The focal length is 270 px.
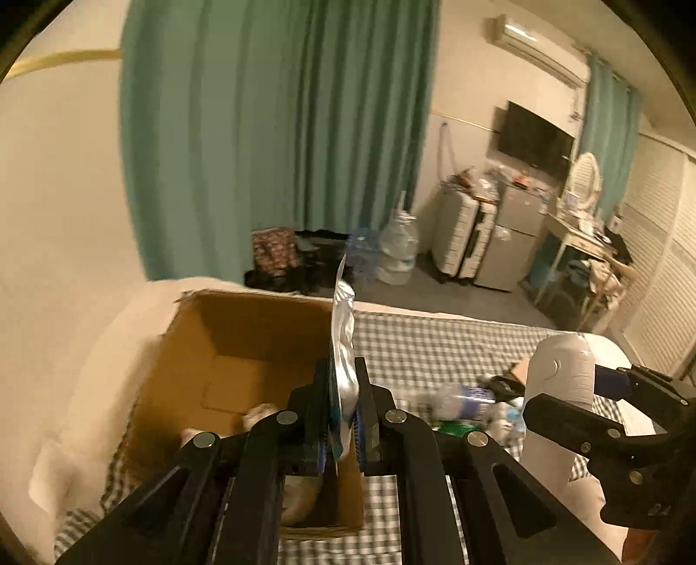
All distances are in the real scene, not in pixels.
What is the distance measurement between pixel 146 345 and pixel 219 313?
0.214 metres

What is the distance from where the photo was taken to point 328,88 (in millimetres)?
1411

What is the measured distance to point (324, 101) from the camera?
4.813ft

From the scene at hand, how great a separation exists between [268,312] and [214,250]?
26.99 inches

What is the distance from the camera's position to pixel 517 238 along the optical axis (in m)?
1.454

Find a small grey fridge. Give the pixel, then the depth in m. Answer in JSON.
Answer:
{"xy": [517, 234], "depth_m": 1.440}

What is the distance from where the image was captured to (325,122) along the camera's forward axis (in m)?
1.565

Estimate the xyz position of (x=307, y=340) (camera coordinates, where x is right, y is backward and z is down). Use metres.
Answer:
(-0.042, -0.372, 0.058)

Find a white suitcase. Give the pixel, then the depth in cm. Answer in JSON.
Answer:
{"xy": [460, 243], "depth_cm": 154.2}

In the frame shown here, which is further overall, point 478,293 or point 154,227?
point 478,293

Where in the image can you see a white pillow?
(100, 360)

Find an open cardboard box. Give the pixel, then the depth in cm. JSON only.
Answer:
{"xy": [244, 343], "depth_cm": 38.4}

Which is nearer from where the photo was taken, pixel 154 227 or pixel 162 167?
pixel 162 167

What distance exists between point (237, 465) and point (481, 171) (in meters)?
2.068

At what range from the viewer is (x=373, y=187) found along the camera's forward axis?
5.944 ft

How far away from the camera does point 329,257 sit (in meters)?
1.712

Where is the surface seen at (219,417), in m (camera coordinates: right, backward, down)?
(-0.171, -0.337, 0.173)

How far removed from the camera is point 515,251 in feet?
4.957

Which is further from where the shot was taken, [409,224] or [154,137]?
[409,224]

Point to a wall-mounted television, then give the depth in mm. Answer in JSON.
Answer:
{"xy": [533, 134], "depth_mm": 1247}

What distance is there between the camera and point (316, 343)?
375 millimetres

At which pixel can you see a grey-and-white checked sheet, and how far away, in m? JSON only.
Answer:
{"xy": [435, 343], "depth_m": 0.488}

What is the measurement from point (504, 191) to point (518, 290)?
33.61 inches
